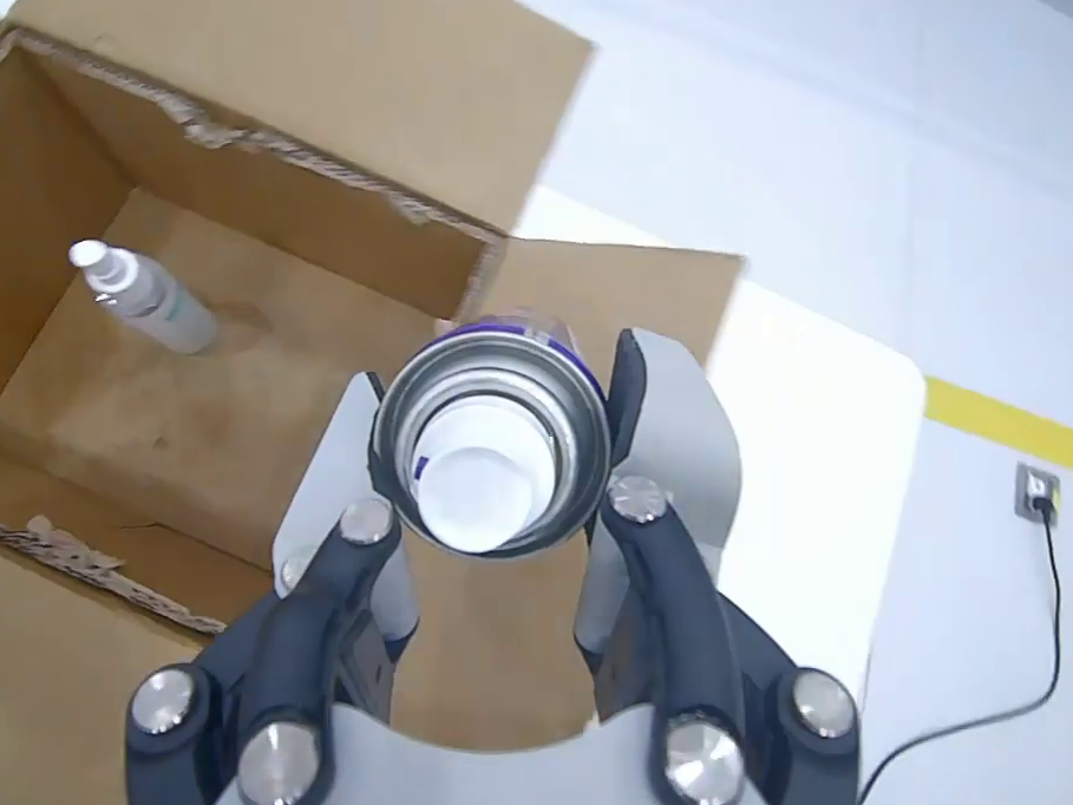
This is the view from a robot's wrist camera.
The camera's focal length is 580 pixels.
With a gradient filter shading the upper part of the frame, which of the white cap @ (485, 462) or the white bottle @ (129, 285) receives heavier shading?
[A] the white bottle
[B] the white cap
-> A
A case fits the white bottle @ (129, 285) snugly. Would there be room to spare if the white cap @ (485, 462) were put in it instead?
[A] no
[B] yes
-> B
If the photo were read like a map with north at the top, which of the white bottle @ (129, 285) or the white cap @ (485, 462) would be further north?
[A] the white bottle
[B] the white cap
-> A
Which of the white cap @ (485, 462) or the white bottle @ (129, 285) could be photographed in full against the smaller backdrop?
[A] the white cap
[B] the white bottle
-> A
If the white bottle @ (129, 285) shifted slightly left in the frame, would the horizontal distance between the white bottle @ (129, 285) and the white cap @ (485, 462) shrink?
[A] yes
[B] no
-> B
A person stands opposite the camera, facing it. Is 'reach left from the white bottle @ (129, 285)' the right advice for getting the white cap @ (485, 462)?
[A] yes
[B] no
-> A
